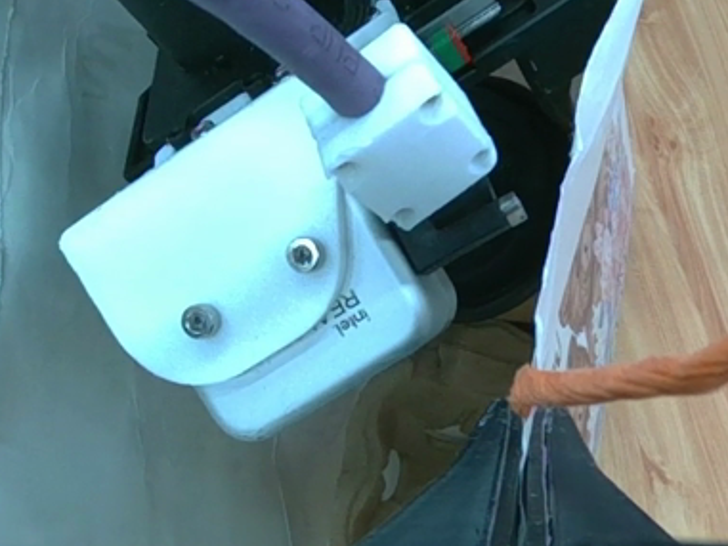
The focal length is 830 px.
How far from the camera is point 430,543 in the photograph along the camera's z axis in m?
0.08

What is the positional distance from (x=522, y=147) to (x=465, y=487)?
189 millimetres

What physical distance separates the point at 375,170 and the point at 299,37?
2.1 cm

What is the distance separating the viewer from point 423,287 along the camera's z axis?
0.431 ft

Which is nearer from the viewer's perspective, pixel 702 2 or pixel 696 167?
pixel 696 167

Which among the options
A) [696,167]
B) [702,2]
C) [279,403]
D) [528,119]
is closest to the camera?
[279,403]

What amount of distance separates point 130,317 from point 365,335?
0.117 ft

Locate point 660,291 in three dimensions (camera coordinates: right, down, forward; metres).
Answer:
(0.165, 0.010, 0.440)

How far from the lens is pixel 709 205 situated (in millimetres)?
462

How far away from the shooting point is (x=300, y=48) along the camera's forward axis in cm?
9.7

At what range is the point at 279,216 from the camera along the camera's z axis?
0.422 ft

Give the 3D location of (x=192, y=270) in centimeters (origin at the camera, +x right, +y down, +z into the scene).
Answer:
(-2.5, 0.0, 13.2)

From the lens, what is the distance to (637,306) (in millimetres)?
435

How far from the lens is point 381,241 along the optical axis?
0.13 meters

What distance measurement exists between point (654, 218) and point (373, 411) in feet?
0.66

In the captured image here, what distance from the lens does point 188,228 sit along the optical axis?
0.13m

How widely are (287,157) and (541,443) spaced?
5.7cm

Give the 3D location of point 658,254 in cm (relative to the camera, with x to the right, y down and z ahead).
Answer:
(16.7, -1.1, 44.7)

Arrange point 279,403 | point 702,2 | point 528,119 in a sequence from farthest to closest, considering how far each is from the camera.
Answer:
point 702,2
point 528,119
point 279,403

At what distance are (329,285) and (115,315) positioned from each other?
0.03 m

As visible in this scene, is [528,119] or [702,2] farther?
[702,2]

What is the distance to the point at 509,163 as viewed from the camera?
0.892 feet

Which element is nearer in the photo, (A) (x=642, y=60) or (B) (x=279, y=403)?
(B) (x=279, y=403)
